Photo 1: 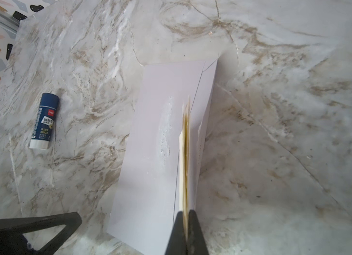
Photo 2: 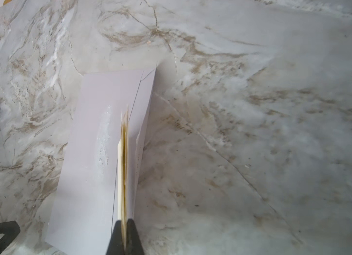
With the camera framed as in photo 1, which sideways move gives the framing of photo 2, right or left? right
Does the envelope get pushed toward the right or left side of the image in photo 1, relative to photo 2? right
